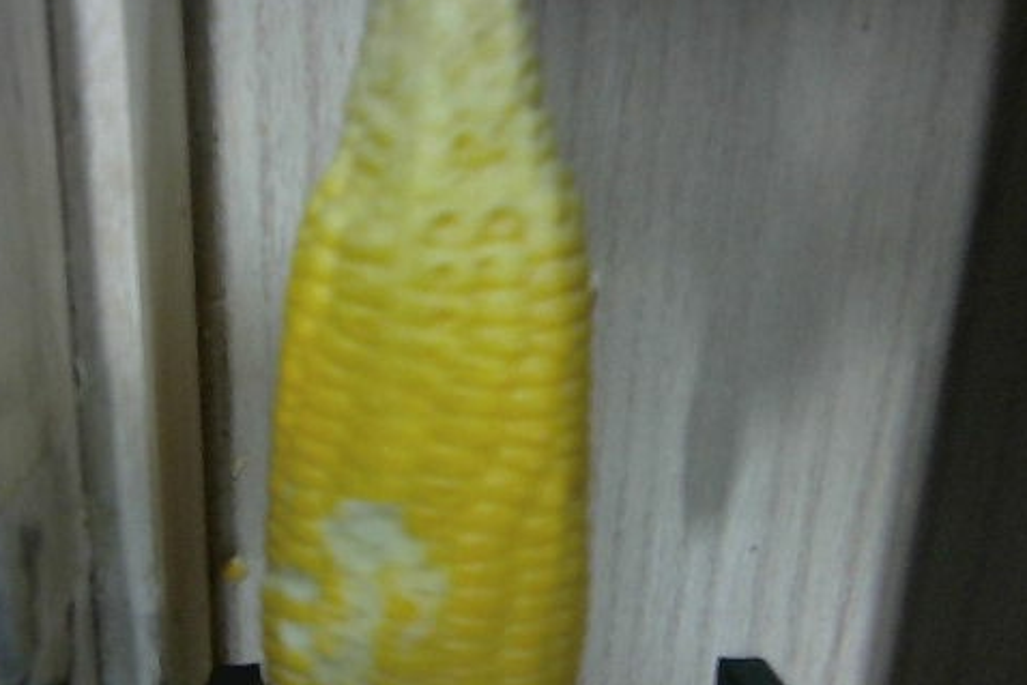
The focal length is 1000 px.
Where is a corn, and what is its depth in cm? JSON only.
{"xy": [435, 475], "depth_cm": 12.2}
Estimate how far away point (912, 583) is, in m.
0.227
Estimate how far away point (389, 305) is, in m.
0.120
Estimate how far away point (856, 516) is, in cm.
22.2
